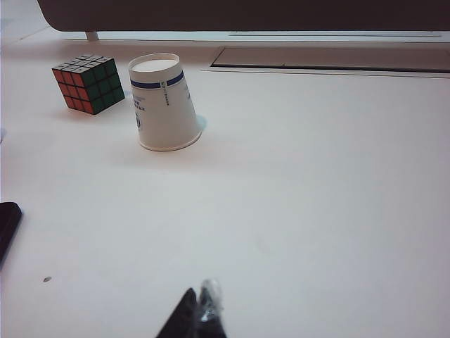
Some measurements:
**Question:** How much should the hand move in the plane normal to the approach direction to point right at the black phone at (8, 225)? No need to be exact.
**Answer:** 0.18 metres to the left; 0.10 metres down

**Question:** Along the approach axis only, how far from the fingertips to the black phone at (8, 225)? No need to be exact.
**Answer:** 0.14 metres

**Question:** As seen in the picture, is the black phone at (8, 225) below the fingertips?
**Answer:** no

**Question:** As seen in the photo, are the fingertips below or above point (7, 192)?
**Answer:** below

